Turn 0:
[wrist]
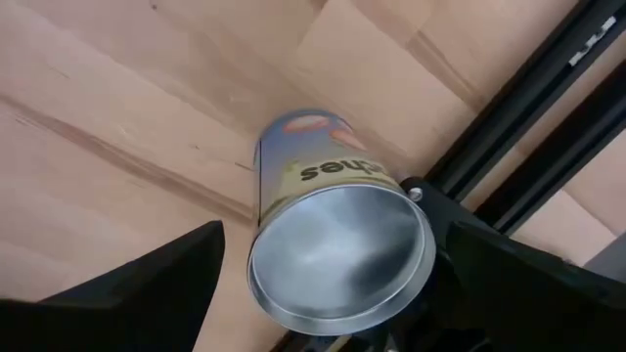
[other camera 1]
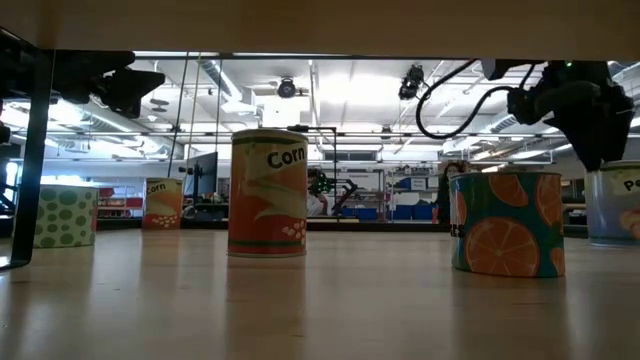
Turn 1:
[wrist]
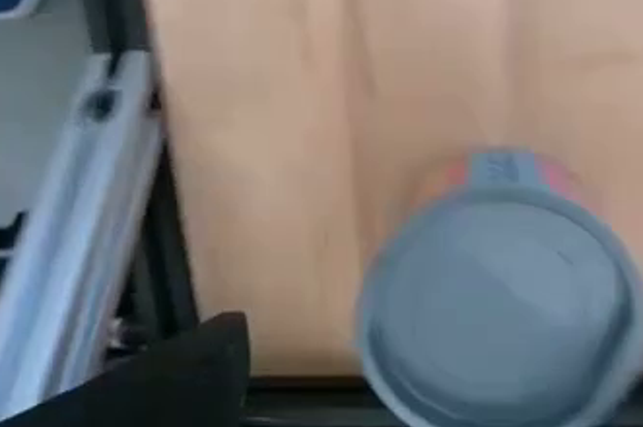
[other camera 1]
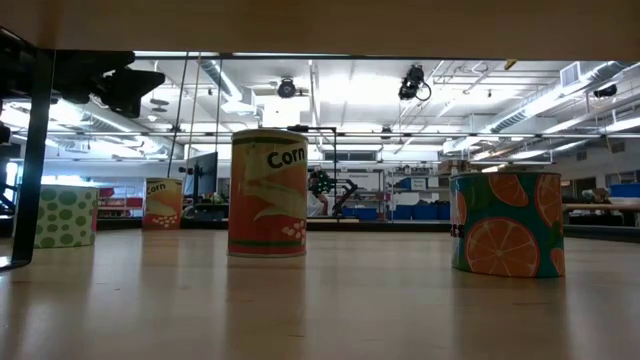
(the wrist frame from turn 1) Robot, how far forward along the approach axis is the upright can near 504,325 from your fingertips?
0.040 m.
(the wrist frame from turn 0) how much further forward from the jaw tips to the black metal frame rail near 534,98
0.101 m.
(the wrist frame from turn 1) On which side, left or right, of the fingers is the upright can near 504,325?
Right.
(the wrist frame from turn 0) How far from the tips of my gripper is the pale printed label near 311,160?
0.031 m.
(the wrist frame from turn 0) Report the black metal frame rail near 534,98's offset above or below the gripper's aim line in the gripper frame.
Up: 0.034 m.
